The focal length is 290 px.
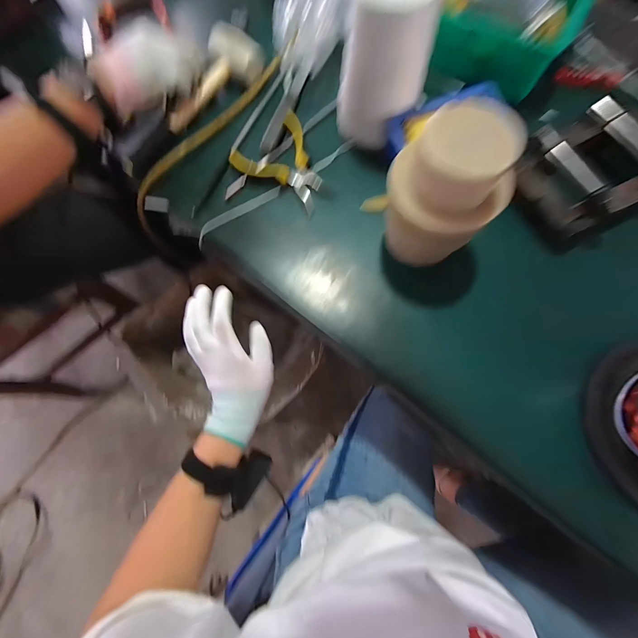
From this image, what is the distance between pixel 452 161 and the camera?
0.239m

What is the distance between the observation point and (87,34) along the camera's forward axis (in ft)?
1.692

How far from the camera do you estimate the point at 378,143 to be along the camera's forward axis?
425mm

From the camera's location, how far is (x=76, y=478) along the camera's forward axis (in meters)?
1.027

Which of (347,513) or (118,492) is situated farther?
(118,492)

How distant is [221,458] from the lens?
0.346m

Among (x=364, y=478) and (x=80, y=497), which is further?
(x=80, y=497)

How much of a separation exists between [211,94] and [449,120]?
0.391 meters

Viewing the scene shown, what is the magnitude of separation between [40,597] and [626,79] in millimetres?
1986

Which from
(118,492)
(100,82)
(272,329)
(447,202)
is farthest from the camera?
(118,492)

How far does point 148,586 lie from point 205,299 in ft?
0.964

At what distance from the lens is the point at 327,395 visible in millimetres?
1099

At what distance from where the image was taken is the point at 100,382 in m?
1.260

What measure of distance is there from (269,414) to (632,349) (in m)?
0.575

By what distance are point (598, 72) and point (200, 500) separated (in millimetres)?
826

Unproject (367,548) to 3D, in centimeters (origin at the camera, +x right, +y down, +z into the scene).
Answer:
(5.5, 26.1, 33.2)

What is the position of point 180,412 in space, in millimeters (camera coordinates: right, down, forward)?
(-293, 199, 620)

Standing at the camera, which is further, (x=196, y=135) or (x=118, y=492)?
(x=118, y=492)

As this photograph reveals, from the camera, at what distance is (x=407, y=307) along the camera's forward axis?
1.207 feet

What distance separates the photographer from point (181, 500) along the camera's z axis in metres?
0.333

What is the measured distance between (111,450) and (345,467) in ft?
3.223

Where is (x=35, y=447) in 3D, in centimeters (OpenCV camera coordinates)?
(-108.1, 49.0, 111.4)

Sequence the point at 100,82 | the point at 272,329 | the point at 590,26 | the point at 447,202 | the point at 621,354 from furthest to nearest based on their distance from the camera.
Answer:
the point at 272,329, the point at 590,26, the point at 100,82, the point at 621,354, the point at 447,202
